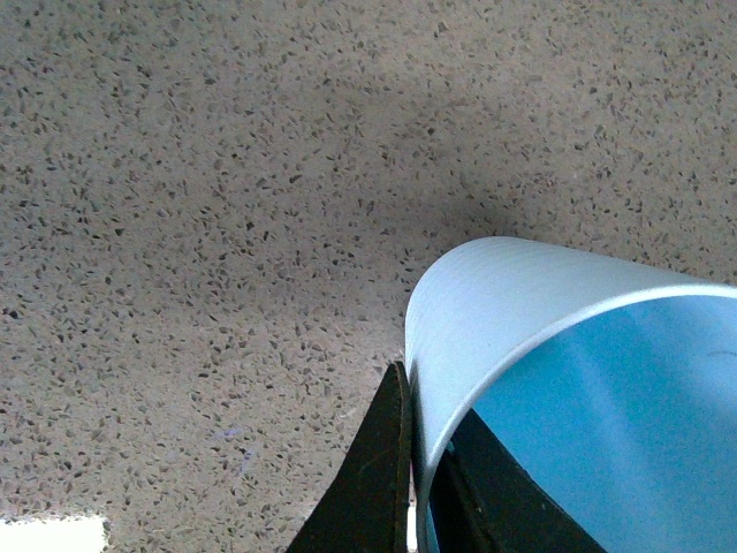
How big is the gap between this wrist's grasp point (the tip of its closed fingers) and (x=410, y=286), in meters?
0.060

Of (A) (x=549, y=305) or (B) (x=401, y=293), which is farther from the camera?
(B) (x=401, y=293)

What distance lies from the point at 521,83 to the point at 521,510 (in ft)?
0.482

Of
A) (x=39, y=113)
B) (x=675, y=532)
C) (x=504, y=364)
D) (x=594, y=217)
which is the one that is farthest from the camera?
(x=594, y=217)

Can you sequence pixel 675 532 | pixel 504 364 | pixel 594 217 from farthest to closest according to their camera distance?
pixel 594 217
pixel 675 532
pixel 504 364

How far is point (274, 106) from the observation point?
0.152 meters

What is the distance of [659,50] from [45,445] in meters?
0.252

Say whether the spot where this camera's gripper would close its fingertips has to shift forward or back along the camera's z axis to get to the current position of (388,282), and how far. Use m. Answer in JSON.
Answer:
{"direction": "forward", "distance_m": 0.055}

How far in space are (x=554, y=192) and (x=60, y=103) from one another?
0.167m

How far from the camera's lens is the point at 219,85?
14.9 cm

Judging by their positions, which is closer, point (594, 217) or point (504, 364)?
point (504, 364)

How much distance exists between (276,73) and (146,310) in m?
0.089

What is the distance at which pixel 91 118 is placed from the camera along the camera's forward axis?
145mm

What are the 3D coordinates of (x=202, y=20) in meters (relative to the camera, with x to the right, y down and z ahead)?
(-0.054, -0.086, 0.149)

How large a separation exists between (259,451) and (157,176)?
9.6cm

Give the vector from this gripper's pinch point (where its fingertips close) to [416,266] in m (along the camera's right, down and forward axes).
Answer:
(0.008, -0.027, 0.056)

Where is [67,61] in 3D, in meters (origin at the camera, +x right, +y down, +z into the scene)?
(-0.095, -0.070, 0.144)

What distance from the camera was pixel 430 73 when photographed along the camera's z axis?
15.8 centimetres

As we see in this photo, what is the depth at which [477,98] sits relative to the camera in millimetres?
160

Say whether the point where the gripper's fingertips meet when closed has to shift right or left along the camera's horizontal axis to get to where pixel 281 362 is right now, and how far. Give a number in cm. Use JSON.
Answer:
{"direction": "left", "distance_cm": 3.8}

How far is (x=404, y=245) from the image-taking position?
158mm

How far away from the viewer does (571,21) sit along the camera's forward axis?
16.4cm

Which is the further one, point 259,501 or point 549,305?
point 259,501

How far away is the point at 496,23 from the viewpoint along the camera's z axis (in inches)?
6.33

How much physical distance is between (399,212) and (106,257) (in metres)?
0.096

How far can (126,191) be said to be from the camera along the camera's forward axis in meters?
0.146

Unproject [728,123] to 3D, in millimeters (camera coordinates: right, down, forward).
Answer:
(136, -60, 172)
